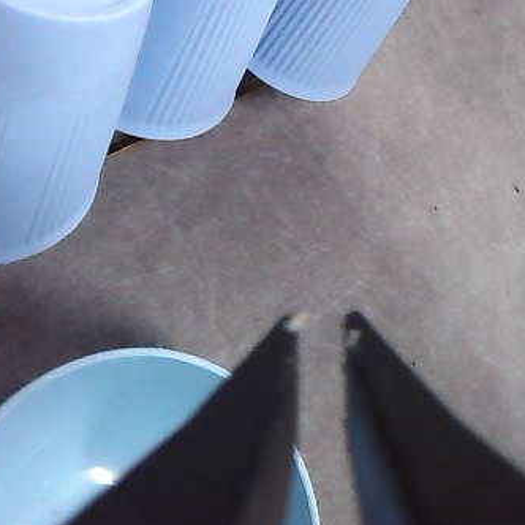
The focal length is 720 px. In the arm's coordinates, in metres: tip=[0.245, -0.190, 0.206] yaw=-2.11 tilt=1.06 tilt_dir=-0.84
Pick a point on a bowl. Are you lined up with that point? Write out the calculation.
Bowl: at (106, 467)
Spot straight below the gripper: (77, 521)
Gap right in the image ≈ 0.004 m
Gap up in the image ≈ 0.015 m
Image right, in the arm's axes = (cos(yaw), sin(yaw)) = (cos(-2.11), sin(-2.11)) = (-0.513, -0.858)
Image up, in the arm's axes = (-sin(yaw), cos(yaw)) = (0.858, -0.513)
Move = gap right × image right + gap up × image up = 0.004 × (-0.513, -0.858) + 0.015 × (0.858, -0.513) = (0.011, -0.011) m
Target = tip + move = (0.245, -0.190) + (0.011, -0.011) = (0.256, -0.201) m
Length of the move = √(0.011² + (-0.011)²) = 0.016 m
Lined up (within 0.02 m)? 0.016 < 0.02, so yes
